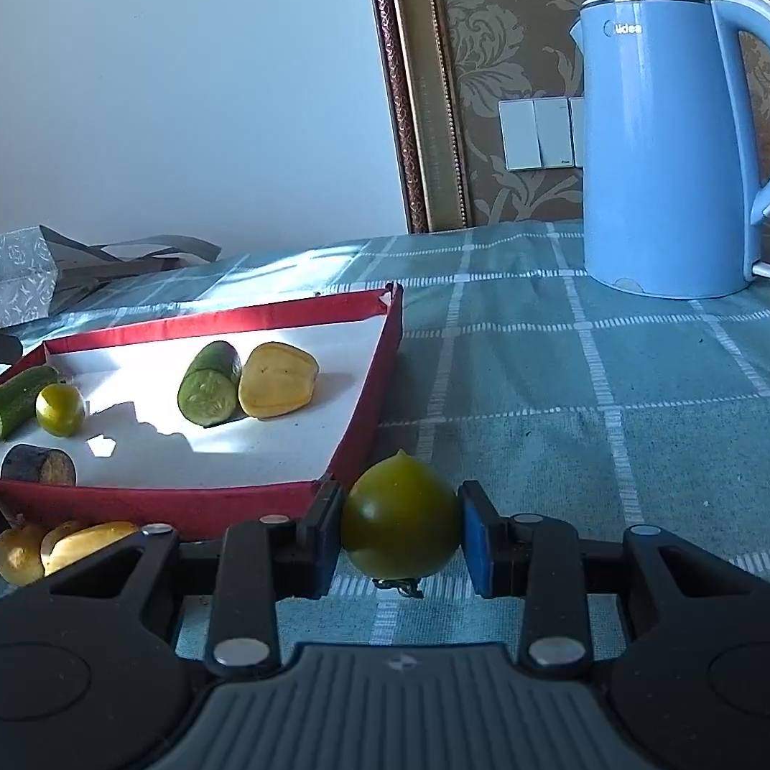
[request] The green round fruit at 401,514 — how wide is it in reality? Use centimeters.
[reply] 3.0 centimeters
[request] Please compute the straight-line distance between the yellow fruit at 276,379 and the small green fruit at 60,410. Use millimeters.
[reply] 148 millimeters
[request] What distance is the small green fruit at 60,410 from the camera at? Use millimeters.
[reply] 288 millimeters
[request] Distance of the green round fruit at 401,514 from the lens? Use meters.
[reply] 0.119 meters
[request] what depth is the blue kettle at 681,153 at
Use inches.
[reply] 12.6 inches
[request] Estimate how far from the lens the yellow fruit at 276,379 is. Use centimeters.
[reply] 28.6 centimeters
